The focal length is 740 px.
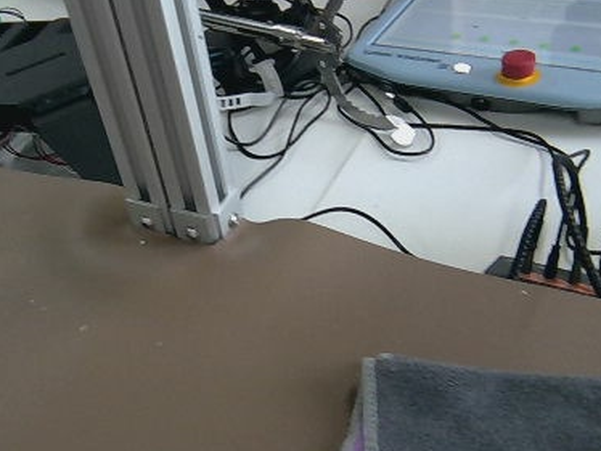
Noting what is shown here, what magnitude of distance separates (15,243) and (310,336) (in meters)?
0.216

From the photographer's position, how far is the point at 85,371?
0.389 m

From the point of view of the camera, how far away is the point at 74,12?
37.2 centimetres

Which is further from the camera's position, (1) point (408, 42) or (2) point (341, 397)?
(1) point (408, 42)

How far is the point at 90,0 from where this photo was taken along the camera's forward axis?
1.190 feet

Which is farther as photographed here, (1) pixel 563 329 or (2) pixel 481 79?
(2) pixel 481 79

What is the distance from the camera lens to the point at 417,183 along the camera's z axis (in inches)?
24.83

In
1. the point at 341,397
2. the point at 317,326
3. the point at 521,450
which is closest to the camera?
the point at 521,450

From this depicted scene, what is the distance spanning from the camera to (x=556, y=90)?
66.0 cm

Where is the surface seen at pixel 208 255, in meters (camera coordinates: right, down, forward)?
(-0.056, 0.018, 0.445)

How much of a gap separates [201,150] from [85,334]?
123mm

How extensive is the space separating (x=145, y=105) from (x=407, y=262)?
0.169m

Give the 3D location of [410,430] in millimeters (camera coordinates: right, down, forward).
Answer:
(48, 91, 334)

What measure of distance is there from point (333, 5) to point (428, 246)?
325mm

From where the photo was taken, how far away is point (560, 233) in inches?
19.87

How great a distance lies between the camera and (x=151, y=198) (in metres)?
0.442

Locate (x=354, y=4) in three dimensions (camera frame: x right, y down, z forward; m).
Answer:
(0.062, -0.260, 0.885)

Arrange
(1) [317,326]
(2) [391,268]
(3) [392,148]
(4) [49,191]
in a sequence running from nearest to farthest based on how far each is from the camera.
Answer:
(1) [317,326] → (2) [391,268] → (4) [49,191] → (3) [392,148]

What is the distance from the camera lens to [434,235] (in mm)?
581

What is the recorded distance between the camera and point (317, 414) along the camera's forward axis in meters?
0.355

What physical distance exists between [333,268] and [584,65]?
38.7cm

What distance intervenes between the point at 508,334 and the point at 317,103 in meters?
0.413

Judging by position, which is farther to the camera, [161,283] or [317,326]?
[161,283]
